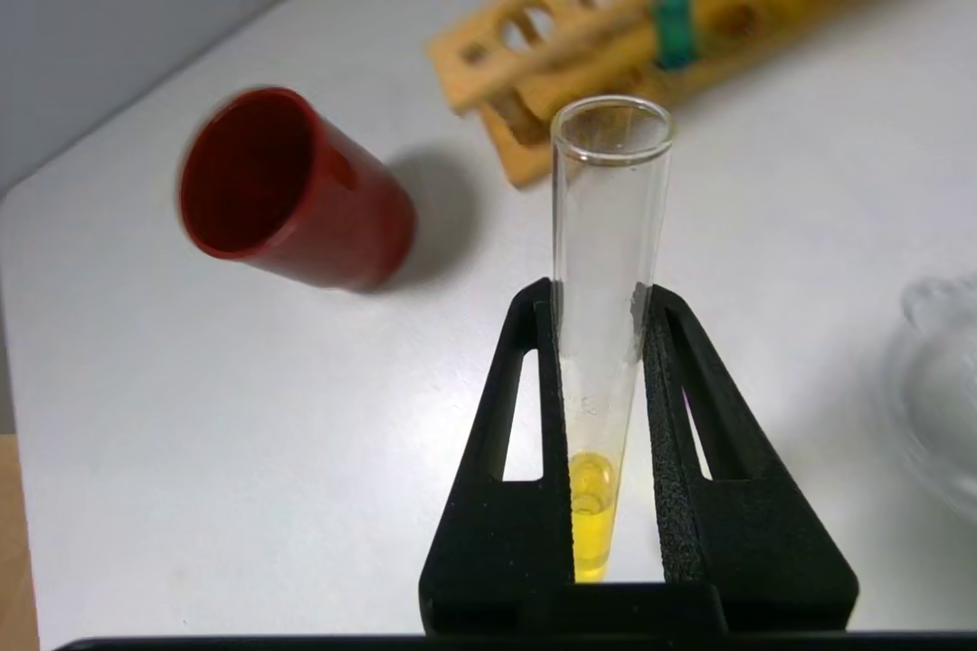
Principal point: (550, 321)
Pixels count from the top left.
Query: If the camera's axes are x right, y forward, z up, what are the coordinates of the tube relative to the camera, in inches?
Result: (0.4, 5.0, -0.5)
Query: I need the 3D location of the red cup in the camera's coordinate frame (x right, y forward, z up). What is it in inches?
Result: (-6.0, 12.1, 2.1)
